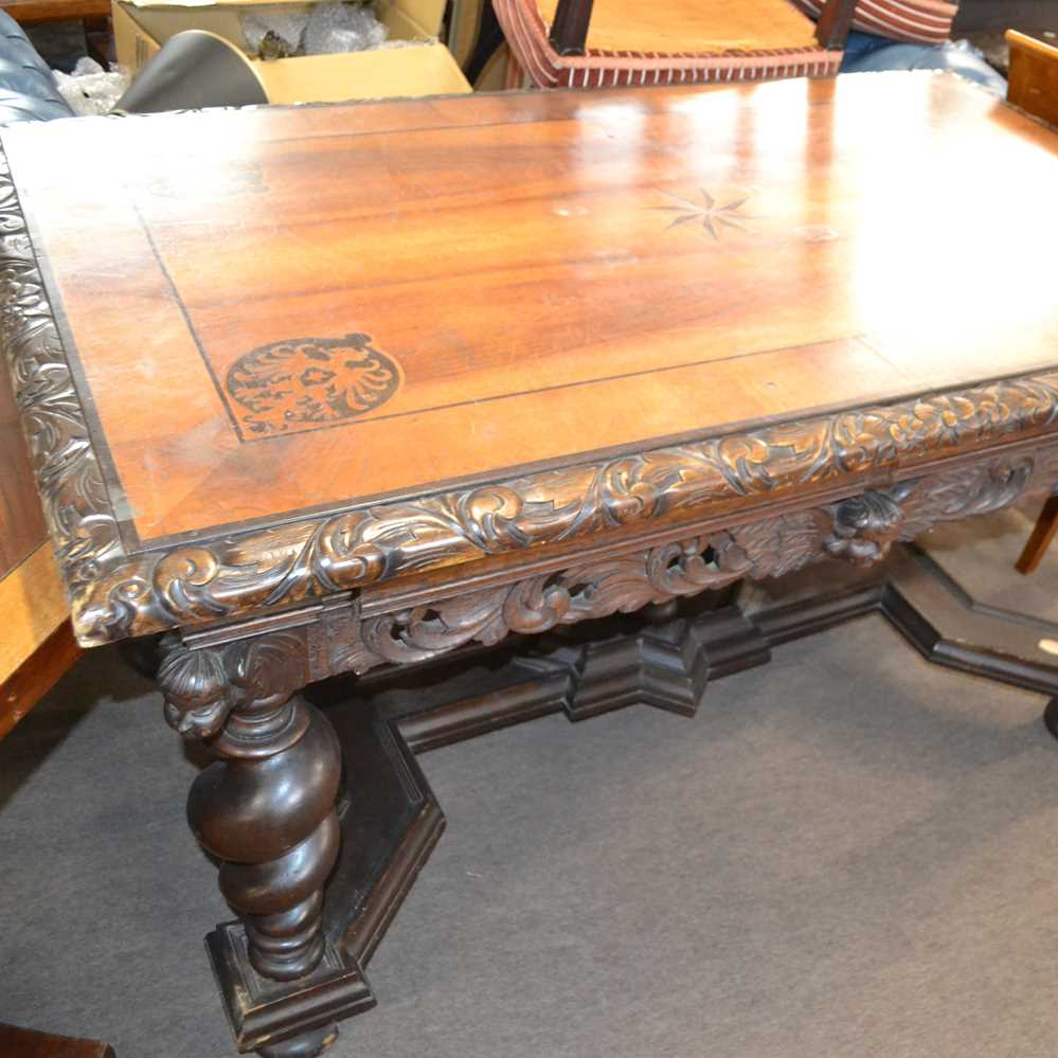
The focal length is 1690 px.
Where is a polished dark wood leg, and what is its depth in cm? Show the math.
Pixel: (264, 801)
Edge pixels: (232, 645), (311, 1052)
Size in pixels = sqrt((311 - 232)^2 + (1052 - 645)^2) = 415 px
Physical size: about 45.3 cm
Distance = focal length * physical size / size in pixels = 1690 * 45.3 / 415 = 184.5 cm
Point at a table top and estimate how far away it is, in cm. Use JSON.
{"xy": [556, 311], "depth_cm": 196.8}
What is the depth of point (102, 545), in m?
1.546
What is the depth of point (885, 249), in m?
2.207
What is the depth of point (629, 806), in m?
2.550
